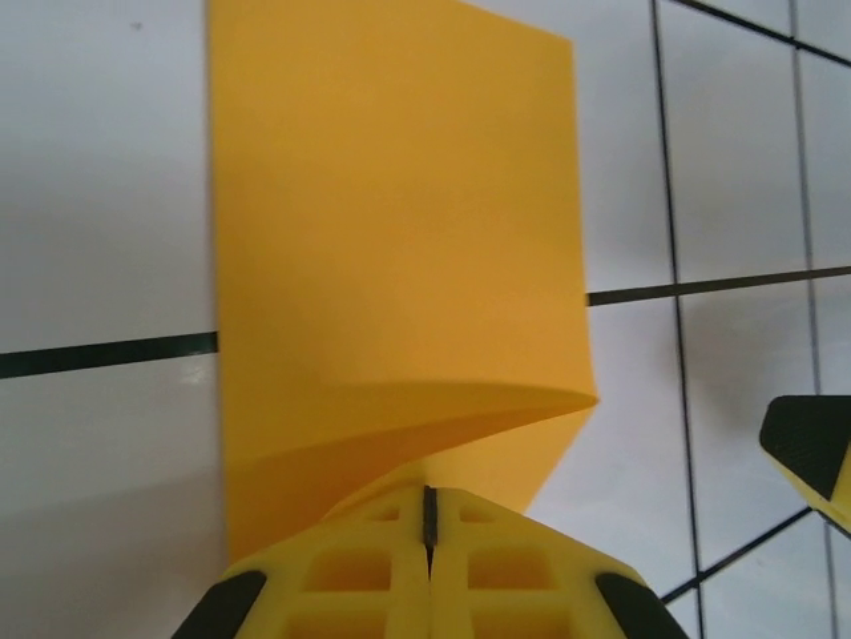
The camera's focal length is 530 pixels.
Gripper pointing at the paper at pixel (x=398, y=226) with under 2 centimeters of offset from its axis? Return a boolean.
False
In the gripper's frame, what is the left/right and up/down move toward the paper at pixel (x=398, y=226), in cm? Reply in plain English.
To line the gripper up with the paper at pixel (x=398, y=226) in its own frame, it should move 0.7 centimeters left and 3.8 centimeters up.
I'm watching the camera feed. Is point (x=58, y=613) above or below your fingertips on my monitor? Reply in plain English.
In the 2D image, point (x=58, y=613) is below the fingertips.
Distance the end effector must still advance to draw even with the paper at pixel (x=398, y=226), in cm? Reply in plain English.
Only counting the approach direction, the paper at pixel (x=398, y=226) is forward of the fingertip plane by 4.9 centimeters.
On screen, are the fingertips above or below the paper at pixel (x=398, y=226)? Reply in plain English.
The fingertips appear below the paper at pixel (x=398, y=226) in the photo.
